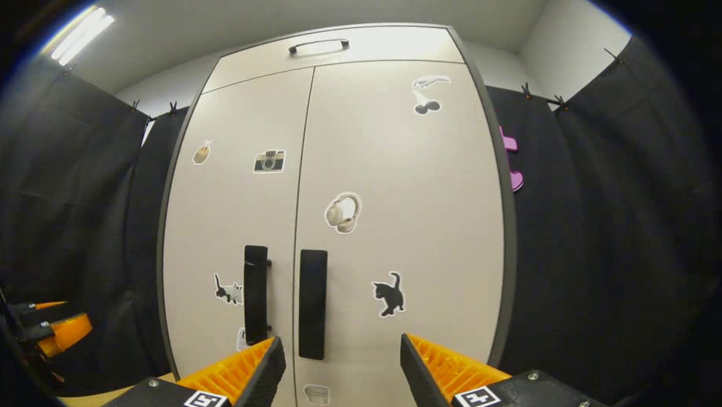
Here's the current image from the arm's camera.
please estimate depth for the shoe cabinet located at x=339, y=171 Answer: About 32.2 centimetres from the camera.
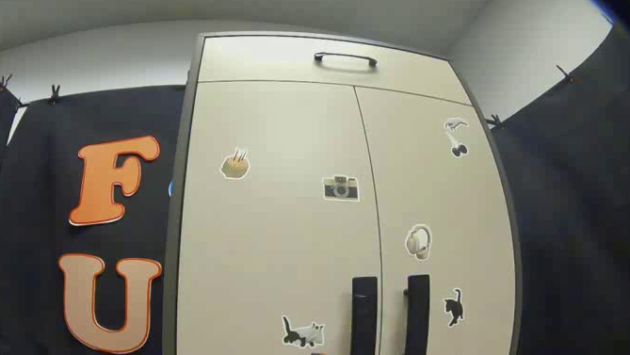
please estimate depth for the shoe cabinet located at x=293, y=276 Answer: About 35.2 centimetres from the camera.
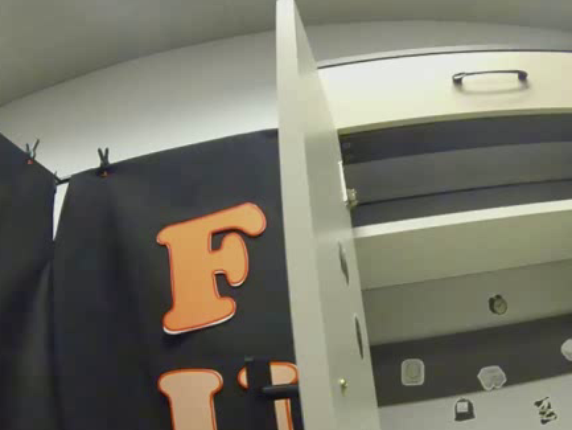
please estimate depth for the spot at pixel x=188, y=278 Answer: About 66.5 centimetres from the camera.
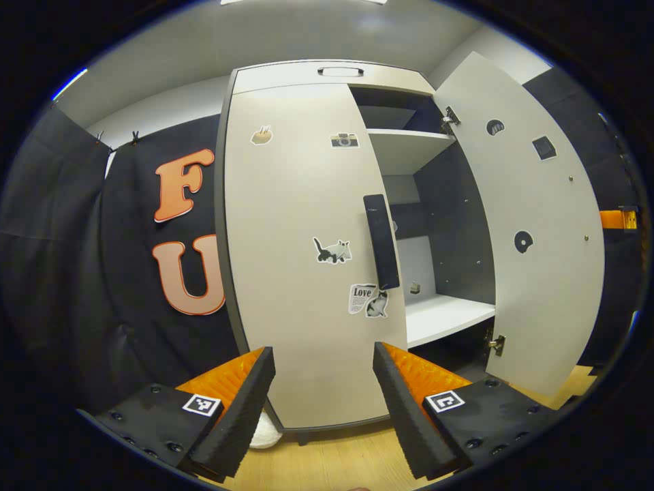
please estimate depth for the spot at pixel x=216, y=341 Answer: About 73.2 centimetres from the camera.
